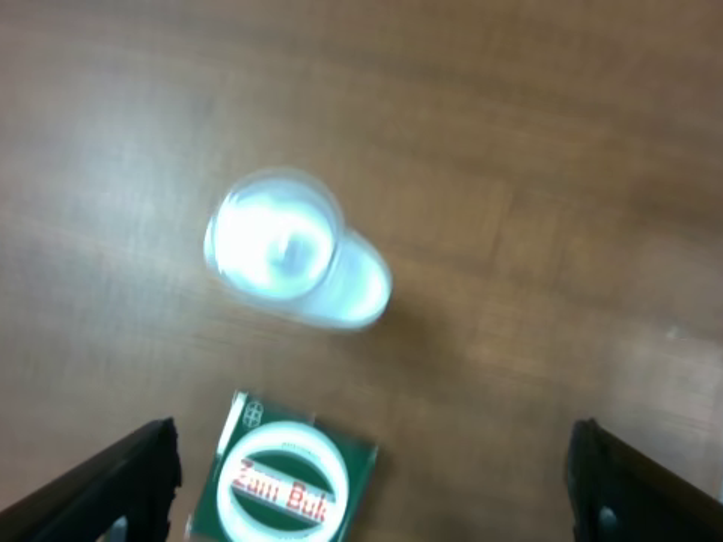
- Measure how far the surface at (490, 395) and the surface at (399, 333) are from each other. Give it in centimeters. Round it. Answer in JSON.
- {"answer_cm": 5}
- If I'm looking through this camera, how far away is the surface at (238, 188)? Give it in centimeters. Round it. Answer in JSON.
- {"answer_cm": 25}
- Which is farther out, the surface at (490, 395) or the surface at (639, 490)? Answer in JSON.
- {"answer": "surface at (490, 395)"}
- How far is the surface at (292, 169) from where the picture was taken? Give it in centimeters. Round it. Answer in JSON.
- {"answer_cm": 25}
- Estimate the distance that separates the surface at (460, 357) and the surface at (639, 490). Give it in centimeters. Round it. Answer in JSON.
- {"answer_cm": 18}
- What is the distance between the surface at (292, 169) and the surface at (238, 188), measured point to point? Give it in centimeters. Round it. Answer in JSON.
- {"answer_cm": 3}
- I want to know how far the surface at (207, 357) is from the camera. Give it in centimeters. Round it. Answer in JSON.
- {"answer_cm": 24}
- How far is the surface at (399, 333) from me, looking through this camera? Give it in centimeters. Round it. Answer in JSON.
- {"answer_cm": 25}
